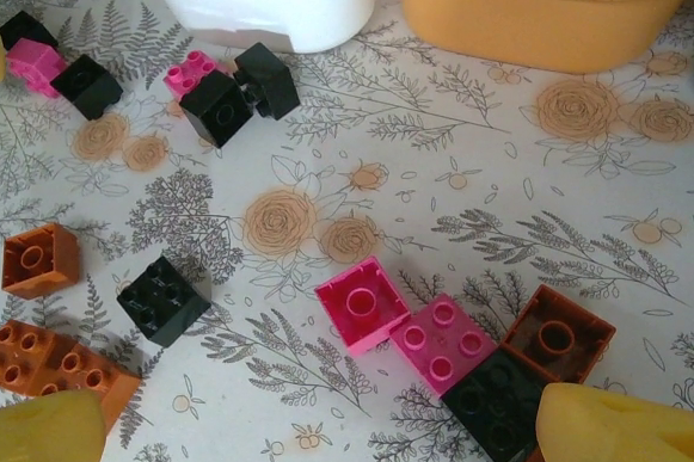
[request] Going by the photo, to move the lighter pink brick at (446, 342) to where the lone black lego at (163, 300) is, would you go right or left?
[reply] left
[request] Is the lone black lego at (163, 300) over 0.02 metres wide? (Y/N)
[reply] Y
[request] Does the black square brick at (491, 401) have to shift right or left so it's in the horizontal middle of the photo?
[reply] left
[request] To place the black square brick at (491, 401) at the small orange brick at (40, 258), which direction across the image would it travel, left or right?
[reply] left
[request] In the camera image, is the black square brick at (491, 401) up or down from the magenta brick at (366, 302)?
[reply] down
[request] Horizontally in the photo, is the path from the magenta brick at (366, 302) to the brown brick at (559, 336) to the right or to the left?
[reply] right
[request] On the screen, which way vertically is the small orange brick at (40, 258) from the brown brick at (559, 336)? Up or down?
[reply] up
